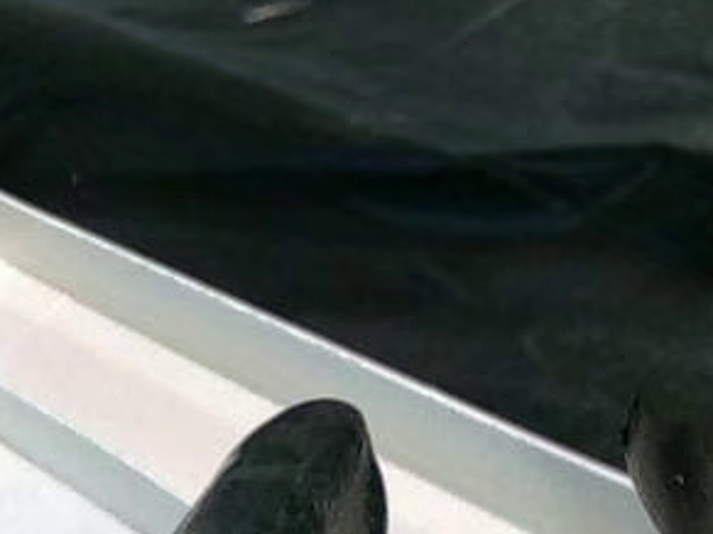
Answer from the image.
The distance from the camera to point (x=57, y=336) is 27.9 centimeters.
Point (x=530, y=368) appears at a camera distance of 25.0 centimeters.
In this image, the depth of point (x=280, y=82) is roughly 34.8 centimeters.
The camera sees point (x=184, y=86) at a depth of 35.6 centimeters.
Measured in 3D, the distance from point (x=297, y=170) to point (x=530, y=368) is 10.9 centimeters.
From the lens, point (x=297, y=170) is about 31.7 centimeters away.
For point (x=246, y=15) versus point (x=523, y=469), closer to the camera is point (x=523, y=469).
